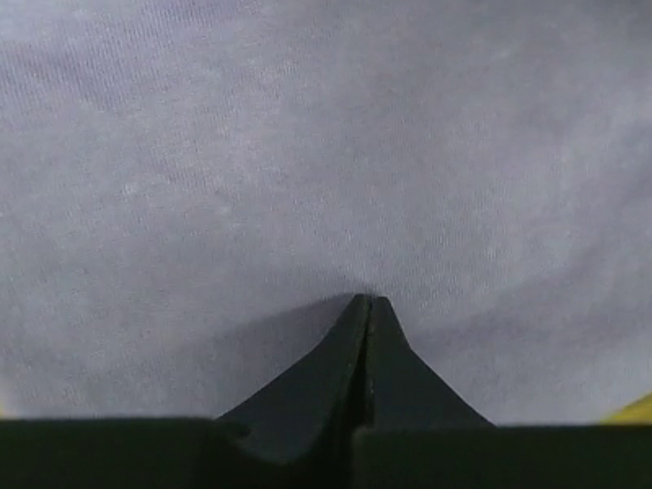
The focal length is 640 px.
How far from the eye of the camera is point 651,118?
152 mm

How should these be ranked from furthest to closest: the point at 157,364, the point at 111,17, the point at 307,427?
the point at 157,364, the point at 111,17, the point at 307,427

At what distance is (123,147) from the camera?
5.06 inches

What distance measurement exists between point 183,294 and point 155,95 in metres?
0.04

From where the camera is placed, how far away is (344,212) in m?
0.14

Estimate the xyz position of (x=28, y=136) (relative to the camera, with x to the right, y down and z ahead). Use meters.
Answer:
(-0.055, -0.020, 0.124)

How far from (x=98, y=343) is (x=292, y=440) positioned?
79 millimetres

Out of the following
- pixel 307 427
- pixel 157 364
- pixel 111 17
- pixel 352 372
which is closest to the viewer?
pixel 307 427

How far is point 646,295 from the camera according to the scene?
164mm

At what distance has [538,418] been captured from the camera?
0.550 ft

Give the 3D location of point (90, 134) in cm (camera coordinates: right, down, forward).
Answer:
(-4.5, -2.1, 12.7)

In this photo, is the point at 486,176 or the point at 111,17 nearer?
the point at 111,17

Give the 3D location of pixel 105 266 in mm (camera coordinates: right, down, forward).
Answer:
(-44, 4, 134)

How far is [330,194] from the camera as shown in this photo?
140 millimetres

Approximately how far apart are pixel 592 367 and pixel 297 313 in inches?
3.28

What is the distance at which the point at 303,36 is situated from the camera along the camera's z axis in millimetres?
130

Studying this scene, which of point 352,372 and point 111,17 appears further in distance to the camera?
point 111,17

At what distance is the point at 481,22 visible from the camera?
0.14 metres

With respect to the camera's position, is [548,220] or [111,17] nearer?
[111,17]

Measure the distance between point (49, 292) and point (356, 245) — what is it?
0.06m

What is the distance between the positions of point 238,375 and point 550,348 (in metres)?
0.08

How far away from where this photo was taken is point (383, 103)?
0.449 feet

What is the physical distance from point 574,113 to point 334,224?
0.06 metres
